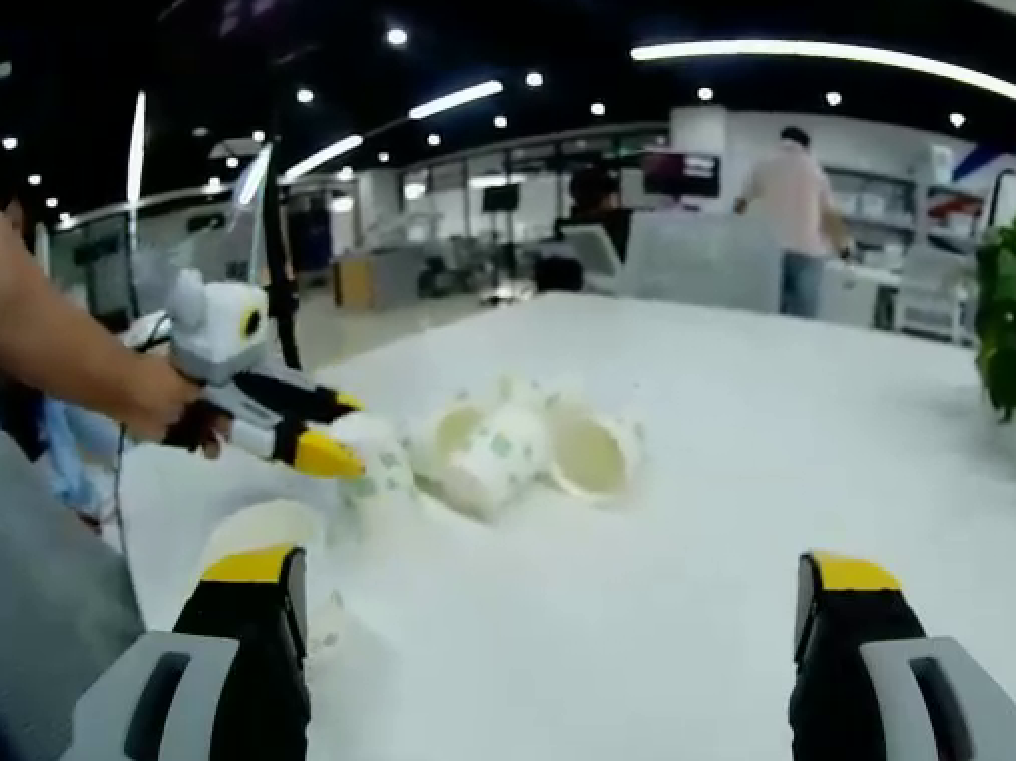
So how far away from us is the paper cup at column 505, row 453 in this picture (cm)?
32.0 centimetres or so.
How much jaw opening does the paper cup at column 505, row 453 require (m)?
Maybe 0.057 metres.
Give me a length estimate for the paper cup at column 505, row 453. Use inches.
It comes to about 4.0 inches.
